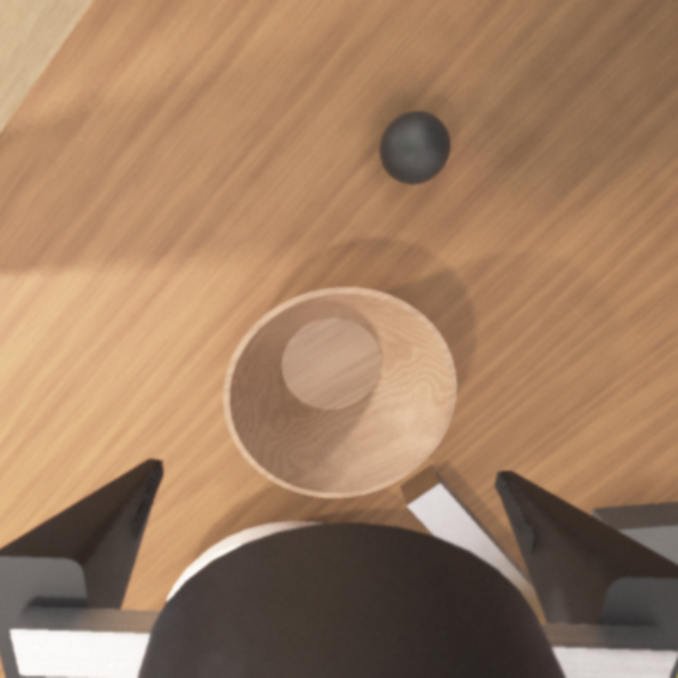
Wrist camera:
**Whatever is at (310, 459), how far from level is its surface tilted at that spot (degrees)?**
About 59 degrees.

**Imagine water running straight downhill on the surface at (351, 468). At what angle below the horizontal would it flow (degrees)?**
About 60 degrees.

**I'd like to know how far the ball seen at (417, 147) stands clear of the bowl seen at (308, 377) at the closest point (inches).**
About 2.6 inches.

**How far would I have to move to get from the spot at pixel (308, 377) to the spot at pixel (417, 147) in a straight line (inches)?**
About 6.5 inches.

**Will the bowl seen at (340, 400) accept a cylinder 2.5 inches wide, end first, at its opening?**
Yes.

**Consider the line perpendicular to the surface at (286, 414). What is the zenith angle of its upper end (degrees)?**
About 58 degrees.

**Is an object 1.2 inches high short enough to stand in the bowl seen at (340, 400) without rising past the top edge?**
Yes.

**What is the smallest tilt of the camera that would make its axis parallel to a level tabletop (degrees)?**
About 68 degrees.

